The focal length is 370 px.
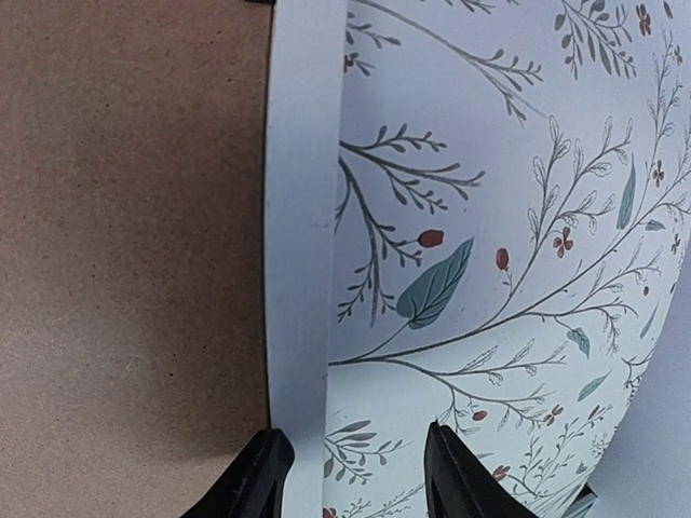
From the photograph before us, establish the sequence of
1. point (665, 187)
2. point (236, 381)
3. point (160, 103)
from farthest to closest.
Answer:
point (665, 187) > point (236, 381) > point (160, 103)

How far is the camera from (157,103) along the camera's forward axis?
0.064m

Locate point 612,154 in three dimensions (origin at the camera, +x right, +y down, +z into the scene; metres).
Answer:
(0.112, -0.043, 0.123)

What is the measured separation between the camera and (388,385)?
0.118 m

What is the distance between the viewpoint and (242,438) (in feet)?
0.314

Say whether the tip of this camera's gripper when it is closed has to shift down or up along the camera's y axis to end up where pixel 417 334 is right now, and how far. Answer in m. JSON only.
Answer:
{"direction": "up", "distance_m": 0.028}

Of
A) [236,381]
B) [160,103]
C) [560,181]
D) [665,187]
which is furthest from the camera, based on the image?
[665,187]

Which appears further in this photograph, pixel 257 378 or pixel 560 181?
pixel 560 181

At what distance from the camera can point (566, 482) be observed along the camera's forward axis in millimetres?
216

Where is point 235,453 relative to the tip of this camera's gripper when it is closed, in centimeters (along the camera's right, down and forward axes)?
(-3.5, 0.7, 0.3)

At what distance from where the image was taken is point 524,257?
0.396 ft

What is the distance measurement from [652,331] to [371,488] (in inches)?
8.22

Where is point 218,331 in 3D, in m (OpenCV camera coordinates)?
(-0.031, 0.018, 0.084)

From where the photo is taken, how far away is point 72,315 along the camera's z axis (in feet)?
0.230

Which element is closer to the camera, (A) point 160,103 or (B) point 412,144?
(A) point 160,103

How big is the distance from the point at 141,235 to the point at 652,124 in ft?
0.693

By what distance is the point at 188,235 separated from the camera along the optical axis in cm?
7.5

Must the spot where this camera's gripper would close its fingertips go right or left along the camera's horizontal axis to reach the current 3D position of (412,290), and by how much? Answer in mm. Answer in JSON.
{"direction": "right", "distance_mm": 18}

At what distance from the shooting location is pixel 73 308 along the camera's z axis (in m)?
0.070

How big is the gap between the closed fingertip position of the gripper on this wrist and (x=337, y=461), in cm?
3.8

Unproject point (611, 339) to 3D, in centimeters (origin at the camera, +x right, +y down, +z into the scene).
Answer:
(14.6, 4.5, 16.4)

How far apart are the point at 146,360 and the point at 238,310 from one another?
0.028 meters

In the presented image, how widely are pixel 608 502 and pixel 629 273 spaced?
0.298m

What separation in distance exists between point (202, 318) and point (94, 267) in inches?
1.12

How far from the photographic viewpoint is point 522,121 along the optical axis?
4.11 inches

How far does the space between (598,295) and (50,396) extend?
21.3cm
